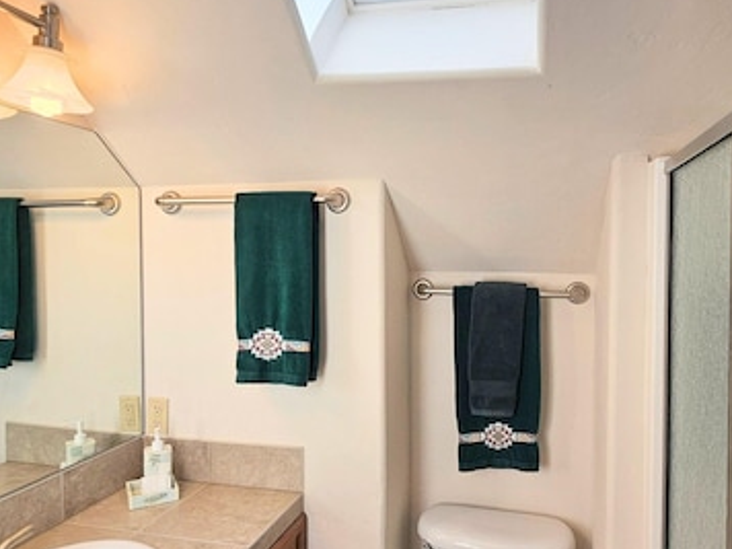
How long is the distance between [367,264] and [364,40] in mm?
617

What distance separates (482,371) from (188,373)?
0.96m

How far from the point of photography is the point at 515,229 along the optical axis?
1.55m

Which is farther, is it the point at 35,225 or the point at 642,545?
the point at 35,225

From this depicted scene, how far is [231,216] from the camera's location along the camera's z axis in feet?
5.38

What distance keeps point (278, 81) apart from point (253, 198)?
405mm

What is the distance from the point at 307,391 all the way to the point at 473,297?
2.06 feet

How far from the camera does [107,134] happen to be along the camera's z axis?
156cm

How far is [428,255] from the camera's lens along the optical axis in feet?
5.72

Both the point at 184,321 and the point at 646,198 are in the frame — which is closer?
the point at 646,198

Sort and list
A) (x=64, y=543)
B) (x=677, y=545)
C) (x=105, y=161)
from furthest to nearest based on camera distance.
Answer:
(x=105, y=161), (x=64, y=543), (x=677, y=545)

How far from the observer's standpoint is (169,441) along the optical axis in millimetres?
1740

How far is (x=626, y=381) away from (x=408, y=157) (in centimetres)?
86

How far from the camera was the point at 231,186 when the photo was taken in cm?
164

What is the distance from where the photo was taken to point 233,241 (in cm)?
164

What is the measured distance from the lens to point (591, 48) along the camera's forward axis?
3.37ft

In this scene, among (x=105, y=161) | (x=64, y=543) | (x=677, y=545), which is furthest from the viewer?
(x=105, y=161)

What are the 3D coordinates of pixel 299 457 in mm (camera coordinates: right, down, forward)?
(-198, 574, 1629)

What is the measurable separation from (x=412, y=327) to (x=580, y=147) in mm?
893

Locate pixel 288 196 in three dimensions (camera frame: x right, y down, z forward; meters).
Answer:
(-0.22, -0.23, 1.54)

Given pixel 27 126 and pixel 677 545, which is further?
pixel 27 126

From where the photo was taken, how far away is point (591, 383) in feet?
5.53

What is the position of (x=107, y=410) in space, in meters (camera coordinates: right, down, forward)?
(-0.78, 0.42, 1.67)
